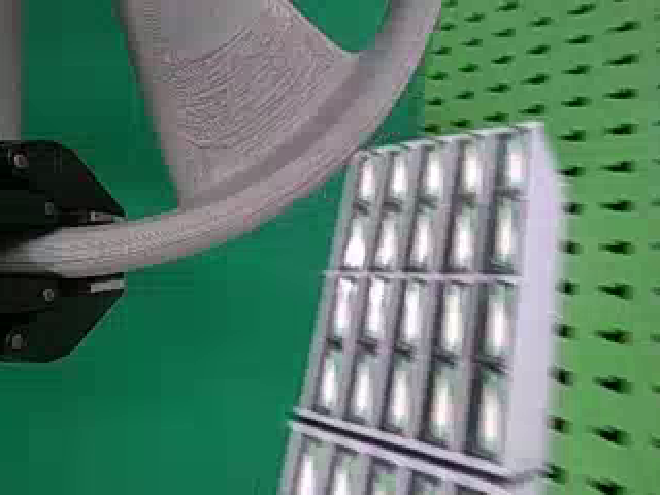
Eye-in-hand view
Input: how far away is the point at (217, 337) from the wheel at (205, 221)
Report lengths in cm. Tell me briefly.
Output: Around 37cm.
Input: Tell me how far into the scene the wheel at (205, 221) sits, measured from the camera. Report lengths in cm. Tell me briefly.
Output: 13cm, roughly.
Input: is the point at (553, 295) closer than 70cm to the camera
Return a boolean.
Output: True
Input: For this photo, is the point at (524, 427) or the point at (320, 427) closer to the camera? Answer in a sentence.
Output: That would be the point at (524, 427).
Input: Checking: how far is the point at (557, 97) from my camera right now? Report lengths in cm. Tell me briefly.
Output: Roughly 61cm from the viewpoint.
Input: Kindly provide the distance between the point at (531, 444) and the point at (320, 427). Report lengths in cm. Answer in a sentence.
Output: It's about 20cm.
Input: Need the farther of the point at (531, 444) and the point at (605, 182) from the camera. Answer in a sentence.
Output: The farther one is the point at (605, 182).
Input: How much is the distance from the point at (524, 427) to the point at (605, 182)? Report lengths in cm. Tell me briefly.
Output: Around 31cm.
